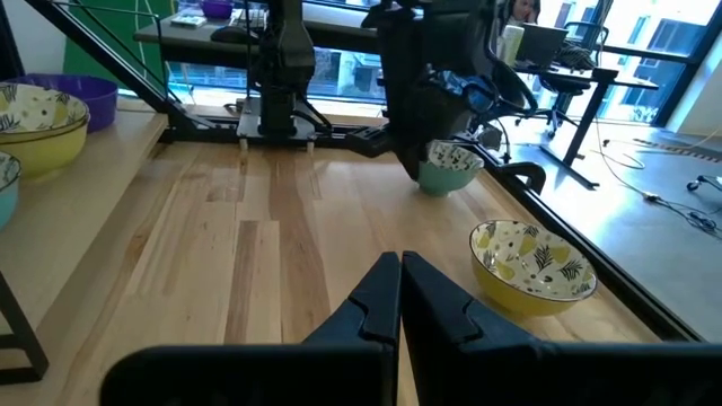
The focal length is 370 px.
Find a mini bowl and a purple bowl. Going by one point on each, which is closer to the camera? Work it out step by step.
Mini bowl: pixel (8, 161), depth ≈ 27.2 cm
Purple bowl: pixel (94, 89), depth ≈ 48.0 cm
Compare the depths: 27.2 < 48.0
Closer: mini bowl
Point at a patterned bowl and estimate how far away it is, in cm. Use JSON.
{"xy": [535, 274], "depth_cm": 39.4}
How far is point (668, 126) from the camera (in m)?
4.361
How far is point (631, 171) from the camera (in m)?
3.192
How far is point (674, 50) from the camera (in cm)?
389.8
